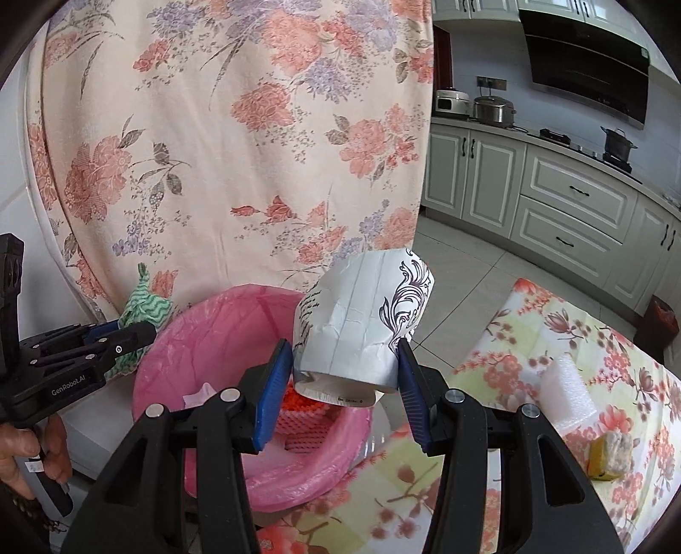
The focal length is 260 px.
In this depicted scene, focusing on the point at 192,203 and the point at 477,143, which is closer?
the point at 192,203

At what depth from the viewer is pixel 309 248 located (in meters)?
0.430

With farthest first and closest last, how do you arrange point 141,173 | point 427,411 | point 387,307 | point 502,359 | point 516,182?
point 516,182, point 502,359, point 141,173, point 387,307, point 427,411

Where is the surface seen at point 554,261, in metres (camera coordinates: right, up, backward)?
(1.303, 0.124, -1.220)

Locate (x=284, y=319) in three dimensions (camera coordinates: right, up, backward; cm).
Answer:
(-7.1, -4.6, -31.6)

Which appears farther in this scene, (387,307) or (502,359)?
(502,359)

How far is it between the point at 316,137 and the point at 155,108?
23.9 cm

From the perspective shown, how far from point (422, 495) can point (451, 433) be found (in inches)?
7.46

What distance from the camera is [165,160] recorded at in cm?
24.1

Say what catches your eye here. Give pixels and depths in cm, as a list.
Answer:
- paper cup [362, 337]: 10.5 cm

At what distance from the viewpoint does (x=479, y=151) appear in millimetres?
1314

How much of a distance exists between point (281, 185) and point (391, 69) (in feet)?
1.020

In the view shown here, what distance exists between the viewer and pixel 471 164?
4.613 feet

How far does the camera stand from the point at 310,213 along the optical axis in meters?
0.398

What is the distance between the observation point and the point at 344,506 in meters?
0.172

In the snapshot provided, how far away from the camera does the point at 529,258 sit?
1.377 m

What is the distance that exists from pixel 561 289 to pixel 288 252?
1.603 meters

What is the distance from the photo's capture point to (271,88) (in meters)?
0.261
